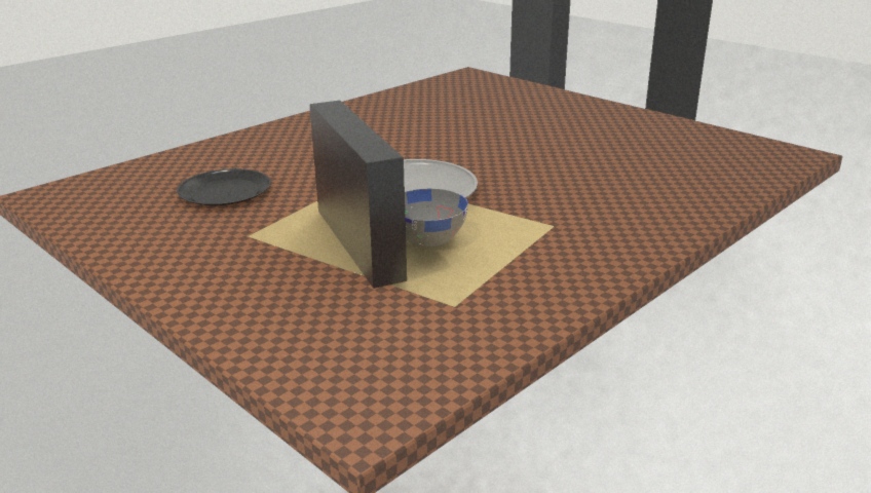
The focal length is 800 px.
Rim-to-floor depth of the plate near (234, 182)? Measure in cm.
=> Around 1.0 centimetres
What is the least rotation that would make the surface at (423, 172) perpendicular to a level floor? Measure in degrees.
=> Around 88 degrees
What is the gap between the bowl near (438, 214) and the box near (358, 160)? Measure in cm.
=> Around 1.9 centimetres
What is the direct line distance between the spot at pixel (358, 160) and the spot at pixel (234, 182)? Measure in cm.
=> Around 40.6 centimetres
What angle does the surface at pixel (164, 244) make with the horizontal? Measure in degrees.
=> Around 0 degrees
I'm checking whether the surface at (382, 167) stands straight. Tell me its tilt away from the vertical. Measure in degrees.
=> Around 0 degrees
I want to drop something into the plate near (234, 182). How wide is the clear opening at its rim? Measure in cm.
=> Around 13.2 centimetres
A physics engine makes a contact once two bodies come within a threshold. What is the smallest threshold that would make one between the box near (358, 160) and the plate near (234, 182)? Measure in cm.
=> Around 9.7 centimetres
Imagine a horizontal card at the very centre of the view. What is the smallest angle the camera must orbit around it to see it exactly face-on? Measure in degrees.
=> Around 63 degrees
